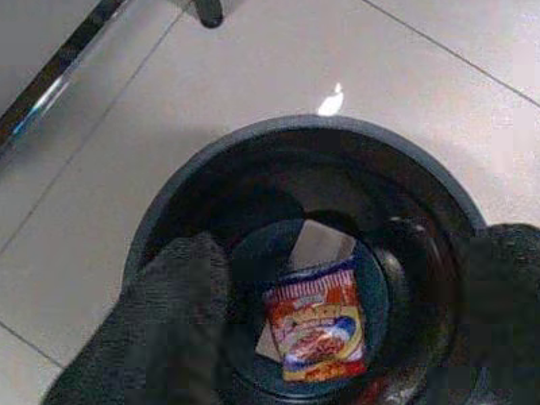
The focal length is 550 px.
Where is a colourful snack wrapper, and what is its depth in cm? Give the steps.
Location: (313, 309)
Edges: (307, 271), (325, 380)
Apparent size = √((325 − 307)² + (380 − 271)²) = 110 px
True size ≈ 12.1 cm
Distance from the camera = focal length × true size ÷ apparent size = 550 × 12.1 ÷ 110 = 60.5 cm
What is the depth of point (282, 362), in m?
0.599
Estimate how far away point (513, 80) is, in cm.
68.8
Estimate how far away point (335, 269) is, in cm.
61.6
